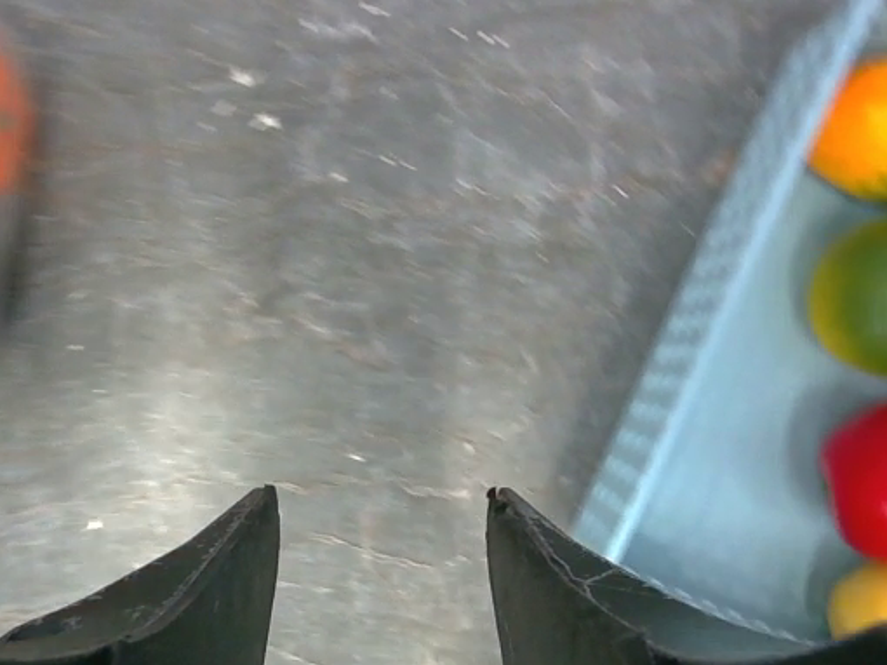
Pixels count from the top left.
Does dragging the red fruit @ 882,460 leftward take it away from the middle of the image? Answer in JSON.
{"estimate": "no"}

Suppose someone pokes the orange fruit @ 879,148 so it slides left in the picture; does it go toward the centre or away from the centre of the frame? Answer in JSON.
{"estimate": "toward the centre"}

